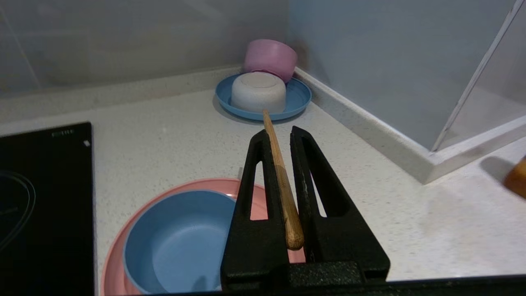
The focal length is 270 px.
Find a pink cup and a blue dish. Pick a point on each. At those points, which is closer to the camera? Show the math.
Pink cup: at (271, 58), depth ~ 52.8 cm
Blue dish: at (298, 91), depth ~ 59.0 cm
Depths: 52.8 < 59.0
Answer: pink cup
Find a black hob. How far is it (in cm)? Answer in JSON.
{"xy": [46, 179], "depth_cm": 35.5}
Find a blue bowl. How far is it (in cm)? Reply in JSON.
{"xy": [176, 239], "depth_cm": 28.5}
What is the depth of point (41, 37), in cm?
44.6
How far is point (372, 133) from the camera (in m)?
0.452
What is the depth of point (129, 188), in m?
0.356
